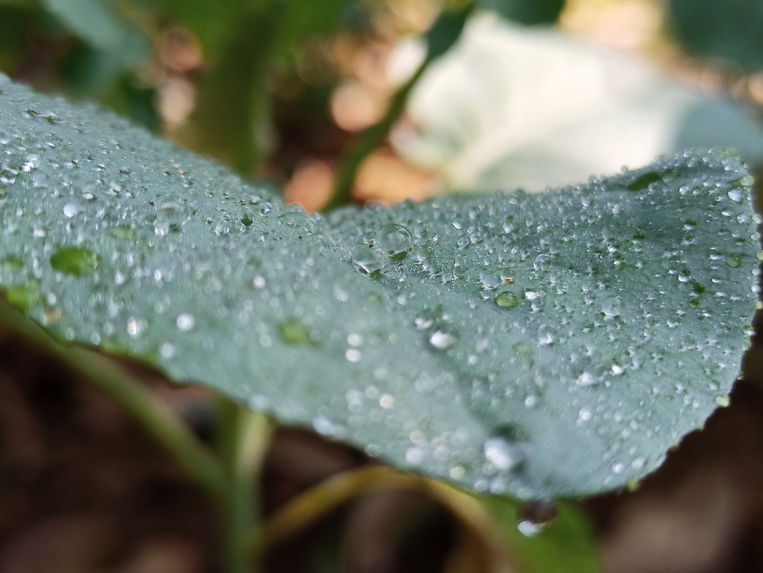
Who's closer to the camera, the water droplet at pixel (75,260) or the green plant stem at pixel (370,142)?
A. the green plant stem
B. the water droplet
B
